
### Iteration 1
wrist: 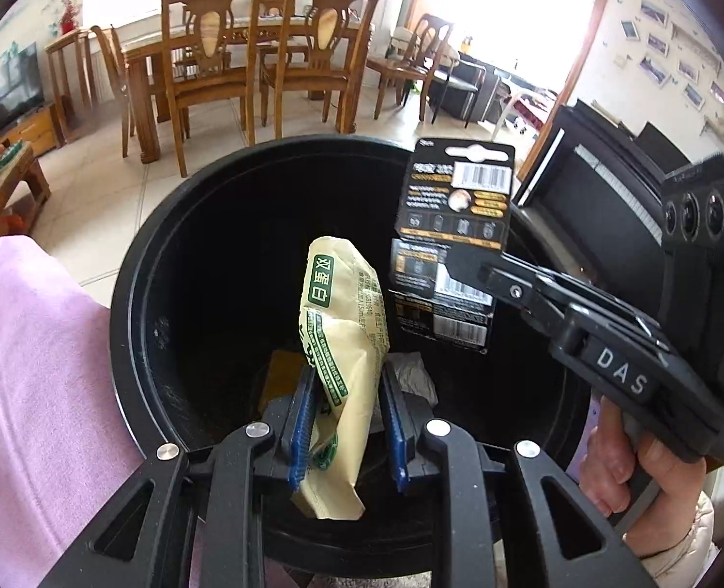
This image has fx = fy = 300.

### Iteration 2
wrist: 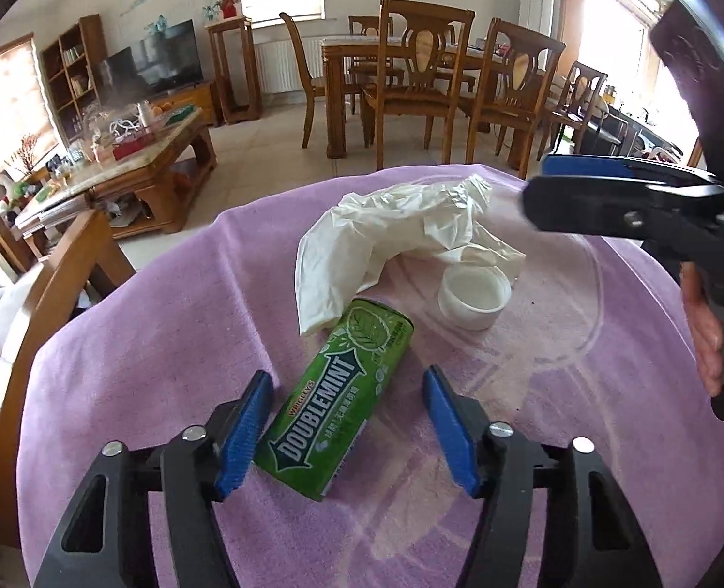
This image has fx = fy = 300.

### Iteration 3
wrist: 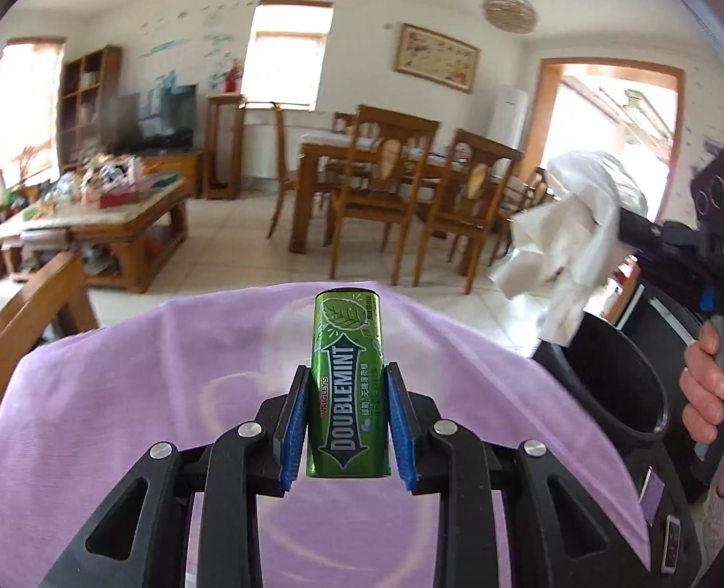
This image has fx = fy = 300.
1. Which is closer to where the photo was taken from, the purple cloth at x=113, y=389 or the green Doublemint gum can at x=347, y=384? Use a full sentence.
Weighing the purple cloth at x=113, y=389 against the green Doublemint gum can at x=347, y=384 for camera distance, the nearer is the green Doublemint gum can.
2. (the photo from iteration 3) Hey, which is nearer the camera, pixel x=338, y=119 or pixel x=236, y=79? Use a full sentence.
Between pixel x=338, y=119 and pixel x=236, y=79, the one more in the foreground is pixel x=236, y=79.
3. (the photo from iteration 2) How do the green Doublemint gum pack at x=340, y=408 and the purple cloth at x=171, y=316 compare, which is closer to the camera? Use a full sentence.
Comparing the green Doublemint gum pack at x=340, y=408 and the purple cloth at x=171, y=316, the smaller distance from the camera belongs to the green Doublemint gum pack.
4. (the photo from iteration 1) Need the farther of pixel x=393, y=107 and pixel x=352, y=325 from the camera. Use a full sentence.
Of pixel x=393, y=107 and pixel x=352, y=325, the camera is farther from pixel x=393, y=107.
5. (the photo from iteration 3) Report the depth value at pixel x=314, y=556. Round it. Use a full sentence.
Pixel x=314, y=556 lies at roughly 12 cm from the camera.
